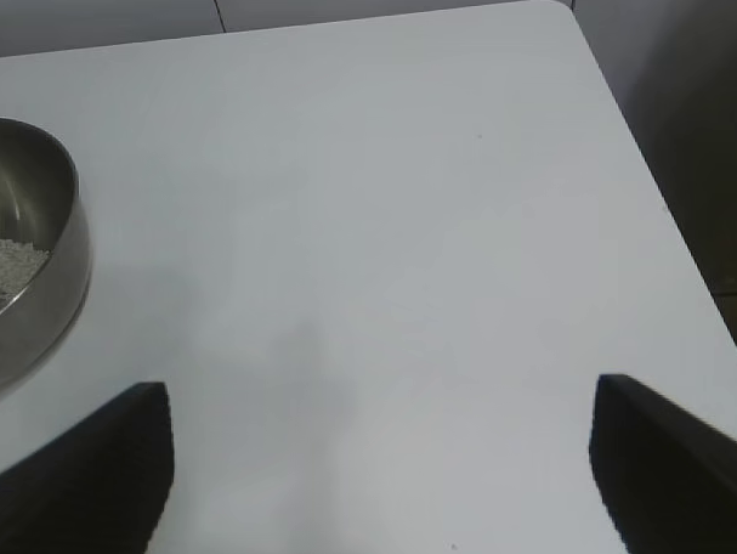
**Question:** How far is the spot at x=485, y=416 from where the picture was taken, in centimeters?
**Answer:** 36.0 centimeters

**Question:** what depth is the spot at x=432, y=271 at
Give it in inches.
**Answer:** 16.8 inches

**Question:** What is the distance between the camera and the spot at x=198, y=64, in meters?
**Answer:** 0.593 meters

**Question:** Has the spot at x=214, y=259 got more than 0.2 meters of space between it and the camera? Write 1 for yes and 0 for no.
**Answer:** 1

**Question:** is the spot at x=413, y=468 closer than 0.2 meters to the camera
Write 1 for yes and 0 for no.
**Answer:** 0

